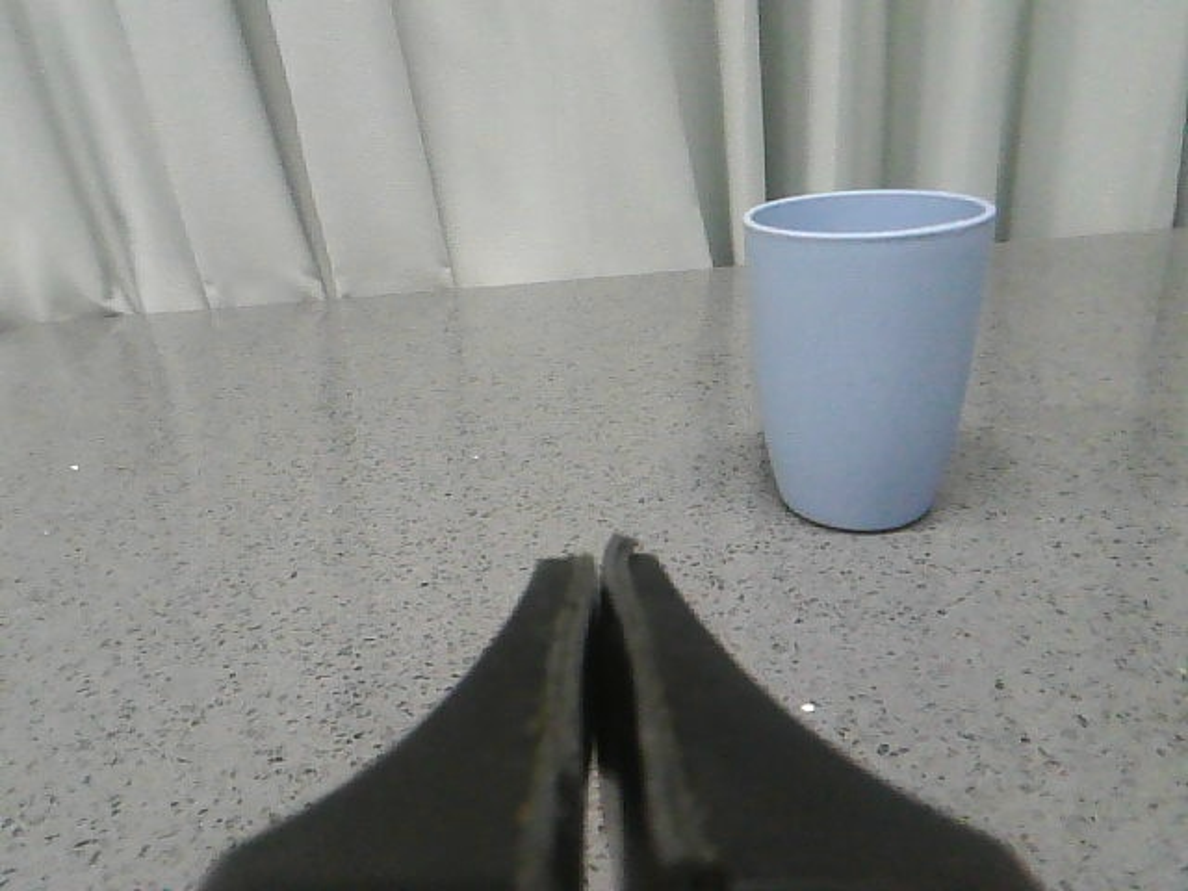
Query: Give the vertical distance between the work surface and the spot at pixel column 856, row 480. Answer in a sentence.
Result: It's 0.022 m up.
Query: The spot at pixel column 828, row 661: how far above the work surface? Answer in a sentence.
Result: It's 0.000 m up.
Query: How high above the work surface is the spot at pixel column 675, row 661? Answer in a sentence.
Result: It's 0.105 m up.
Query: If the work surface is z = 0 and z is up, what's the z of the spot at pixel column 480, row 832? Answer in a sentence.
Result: It's 0.114 m up.
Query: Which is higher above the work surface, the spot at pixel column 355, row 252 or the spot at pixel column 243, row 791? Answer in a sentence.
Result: The spot at pixel column 355, row 252 is higher.
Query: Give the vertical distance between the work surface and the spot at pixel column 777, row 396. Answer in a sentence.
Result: Its height is 0.048 m.
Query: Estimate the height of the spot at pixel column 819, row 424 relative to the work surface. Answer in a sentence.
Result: It's 0.042 m up.
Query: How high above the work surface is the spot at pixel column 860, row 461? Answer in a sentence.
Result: It's 0.030 m up.
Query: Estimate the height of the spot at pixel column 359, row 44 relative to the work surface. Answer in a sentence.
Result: Its height is 0.172 m.
